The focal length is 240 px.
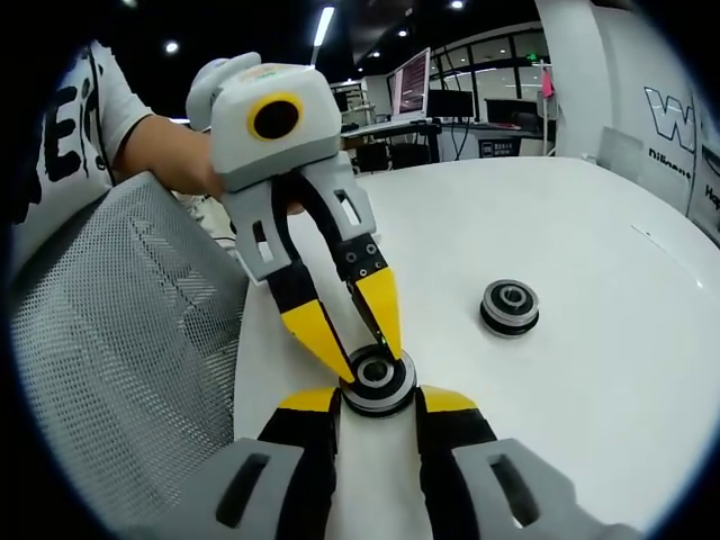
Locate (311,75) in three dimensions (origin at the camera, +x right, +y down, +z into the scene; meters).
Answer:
(-0.026, -0.086, 0.073)

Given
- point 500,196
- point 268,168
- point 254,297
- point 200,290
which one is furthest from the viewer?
point 500,196

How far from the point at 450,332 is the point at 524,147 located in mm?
2455

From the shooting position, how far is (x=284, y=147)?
0.296 ft

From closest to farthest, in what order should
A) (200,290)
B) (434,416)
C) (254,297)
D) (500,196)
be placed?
(434,416) → (200,290) → (254,297) → (500,196)

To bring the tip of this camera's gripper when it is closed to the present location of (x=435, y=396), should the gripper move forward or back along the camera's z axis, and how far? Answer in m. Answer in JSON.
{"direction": "back", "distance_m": 0.035}

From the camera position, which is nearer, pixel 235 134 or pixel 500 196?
pixel 235 134

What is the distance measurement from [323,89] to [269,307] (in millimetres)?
184

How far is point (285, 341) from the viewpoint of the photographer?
17.1cm

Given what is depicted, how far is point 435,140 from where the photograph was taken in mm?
738

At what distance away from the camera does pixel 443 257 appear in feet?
0.728

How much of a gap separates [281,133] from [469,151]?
2111mm

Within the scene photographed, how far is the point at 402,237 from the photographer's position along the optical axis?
10.38 inches

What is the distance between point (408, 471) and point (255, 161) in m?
0.164

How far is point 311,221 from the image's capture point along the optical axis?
1.161 feet

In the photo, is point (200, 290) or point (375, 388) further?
point (200, 290)

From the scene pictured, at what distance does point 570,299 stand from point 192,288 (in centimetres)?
32.8

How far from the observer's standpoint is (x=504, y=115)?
2.246m

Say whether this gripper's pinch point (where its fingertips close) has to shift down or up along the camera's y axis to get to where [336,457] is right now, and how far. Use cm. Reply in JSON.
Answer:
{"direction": "down", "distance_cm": 3.3}

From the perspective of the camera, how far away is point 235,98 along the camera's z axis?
0.211ft

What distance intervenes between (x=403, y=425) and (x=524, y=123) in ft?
9.053

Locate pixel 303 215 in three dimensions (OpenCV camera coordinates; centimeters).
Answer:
(-11.5, -10.3, 38.4)

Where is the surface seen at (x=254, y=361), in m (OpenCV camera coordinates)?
(-0.088, 0.065, 0.158)

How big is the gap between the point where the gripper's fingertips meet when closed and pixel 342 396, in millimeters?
22

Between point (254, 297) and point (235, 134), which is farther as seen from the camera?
point (254, 297)

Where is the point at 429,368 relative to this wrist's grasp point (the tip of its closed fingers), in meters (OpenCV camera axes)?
(0.031, -0.006, 0.009)

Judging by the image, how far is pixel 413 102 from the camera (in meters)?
0.603
